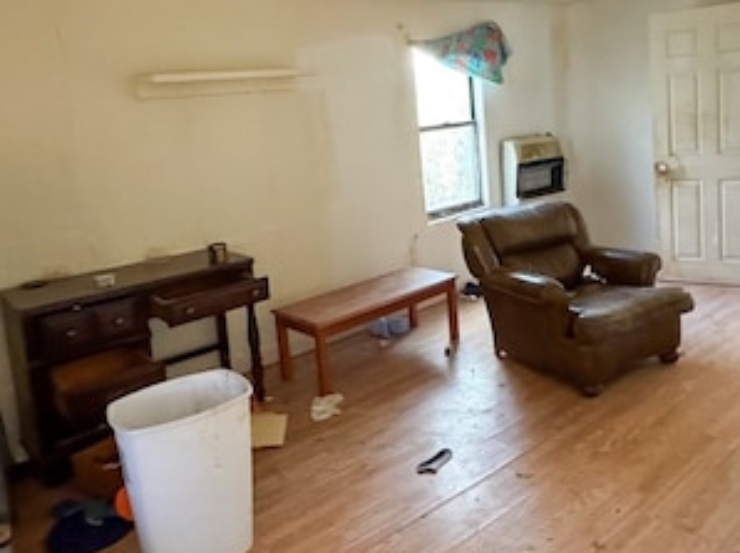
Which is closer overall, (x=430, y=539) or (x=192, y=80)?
(x=430, y=539)

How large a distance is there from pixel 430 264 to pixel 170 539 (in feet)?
9.93

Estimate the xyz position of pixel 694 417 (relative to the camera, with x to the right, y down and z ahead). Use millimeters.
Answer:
(1514, 635, 2993)

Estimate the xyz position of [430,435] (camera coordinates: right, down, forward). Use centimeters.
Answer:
(30, 71, 314)

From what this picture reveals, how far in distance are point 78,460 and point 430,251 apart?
278 centimetres

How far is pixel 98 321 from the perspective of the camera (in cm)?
314

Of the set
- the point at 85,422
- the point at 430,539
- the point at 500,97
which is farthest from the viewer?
the point at 500,97

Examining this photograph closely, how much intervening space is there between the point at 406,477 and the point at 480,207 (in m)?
2.94

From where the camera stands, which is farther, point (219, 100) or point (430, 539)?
point (219, 100)

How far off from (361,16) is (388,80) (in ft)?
1.56

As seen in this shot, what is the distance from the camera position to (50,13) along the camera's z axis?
317 cm

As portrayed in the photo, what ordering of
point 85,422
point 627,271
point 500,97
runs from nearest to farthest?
point 85,422 < point 627,271 < point 500,97

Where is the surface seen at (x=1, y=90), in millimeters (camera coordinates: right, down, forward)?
(-1705, -896, 3111)

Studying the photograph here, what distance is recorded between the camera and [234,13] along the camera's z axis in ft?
12.3

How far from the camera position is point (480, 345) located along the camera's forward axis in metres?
4.12

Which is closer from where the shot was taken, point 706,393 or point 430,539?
point 430,539

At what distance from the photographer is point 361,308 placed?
3715 mm

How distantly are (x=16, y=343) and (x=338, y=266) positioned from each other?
1.92 meters

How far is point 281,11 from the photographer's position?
3.91 metres

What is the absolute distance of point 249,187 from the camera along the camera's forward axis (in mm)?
3971

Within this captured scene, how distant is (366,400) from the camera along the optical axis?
11.7ft

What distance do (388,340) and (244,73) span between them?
1952 millimetres

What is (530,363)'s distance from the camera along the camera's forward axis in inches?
144
